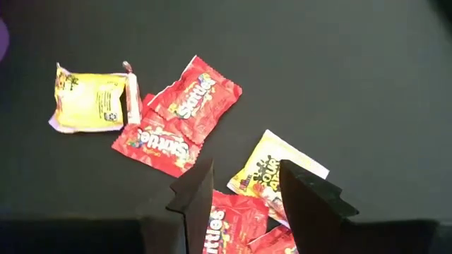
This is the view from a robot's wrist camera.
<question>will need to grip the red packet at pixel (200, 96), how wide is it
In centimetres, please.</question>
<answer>6.6 centimetres, roughly.</answer>
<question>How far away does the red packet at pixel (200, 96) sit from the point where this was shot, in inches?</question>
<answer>9.9 inches or so.</answer>
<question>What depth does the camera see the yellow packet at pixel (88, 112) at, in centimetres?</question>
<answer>About 23.5 centimetres.</answer>
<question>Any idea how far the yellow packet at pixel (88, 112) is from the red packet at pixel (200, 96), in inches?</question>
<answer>approx 4.6 inches</answer>
